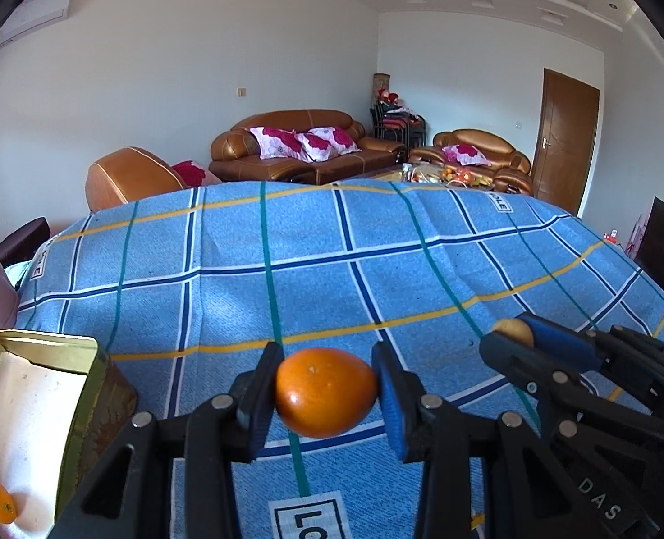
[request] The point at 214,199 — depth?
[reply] Depth: 267 mm.
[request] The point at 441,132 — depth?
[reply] Depth: 3285 mm.
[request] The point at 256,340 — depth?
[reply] Depth: 188 mm.
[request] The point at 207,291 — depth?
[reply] Depth: 219 mm.
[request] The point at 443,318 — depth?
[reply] Depth: 212 mm.
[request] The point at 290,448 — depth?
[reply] Depth: 126 mm.
